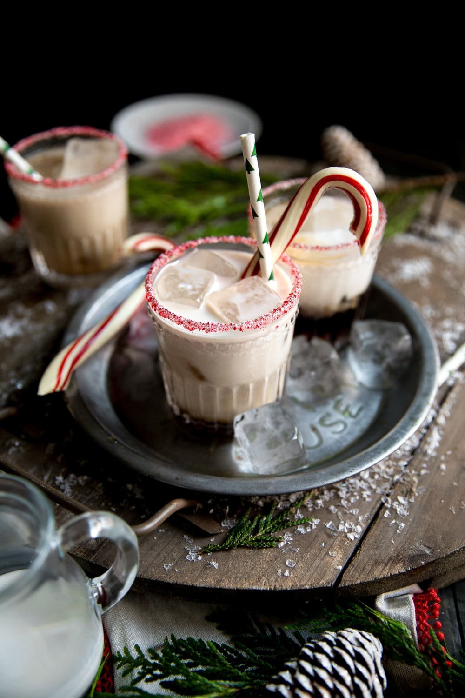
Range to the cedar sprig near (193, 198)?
Roughly 71.8 centimeters.

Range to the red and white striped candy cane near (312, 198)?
Roughly 47.2 centimeters.

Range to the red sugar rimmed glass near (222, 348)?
Roughly 47.3 centimeters.

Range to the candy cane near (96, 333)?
Roughly 54.0 centimeters.

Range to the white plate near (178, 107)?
Roughly 92.1 centimeters.

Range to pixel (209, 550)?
Roughly 46.1 centimeters.

